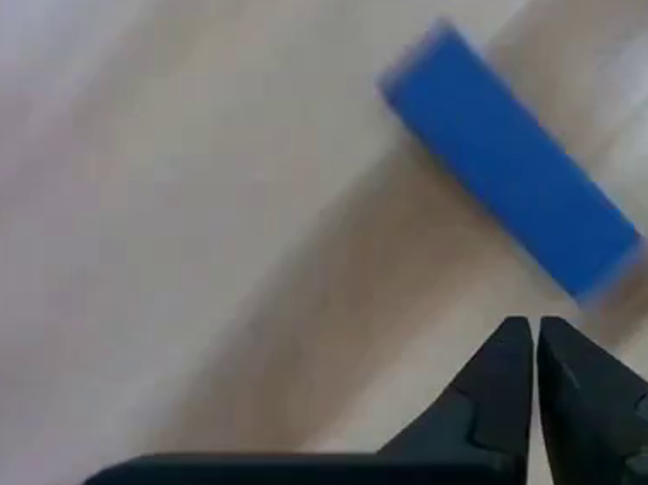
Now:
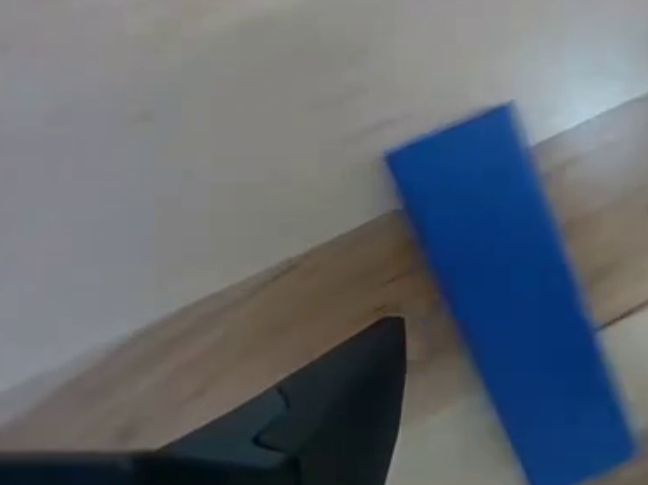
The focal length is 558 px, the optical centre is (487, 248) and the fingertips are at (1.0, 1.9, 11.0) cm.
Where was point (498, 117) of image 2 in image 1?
[454, 48]
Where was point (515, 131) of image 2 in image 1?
[471, 55]
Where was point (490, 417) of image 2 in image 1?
[529, 263]
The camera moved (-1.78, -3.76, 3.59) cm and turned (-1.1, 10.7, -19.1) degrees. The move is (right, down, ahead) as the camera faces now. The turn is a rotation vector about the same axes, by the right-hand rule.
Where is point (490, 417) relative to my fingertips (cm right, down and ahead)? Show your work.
Match in image 1: (529, 263)
Lens distortion: small
Corrected for the turn = (529, 263) rotated by (1.1, -10.7, 19.1) degrees = (421, 248)
Disparity in y = 248 − 417 = -169 px
Pixels from centre = 248 − 248 = 0 px
Depth = (focal length × move down − pixels from centre × move ahead) ÷ disparity = (558 × (-3.76) − 0 × 3.59) ÷ (-169) = (-2098.08 − 0) ÷ (-169) = -2098.08 ÷ (-169) = 12.4 cm
Right of the camera = (x − centre x) × depth ÷ focal length = (490 − 487) × 12.4 ÷ 558 = 0.1 cm
Down from the camera = (y − centre y) × depth ÷ focal length = (417 − 248) × 12.4 ÷ 558 = 3.8 cm
Offset = (right, down, depth) − fingertips = (0.1, 3.8, 12.4) − (1.0, 1.9, 11.0) = (-0.9, 1.9, 1.4) cm
Between the fingers? no
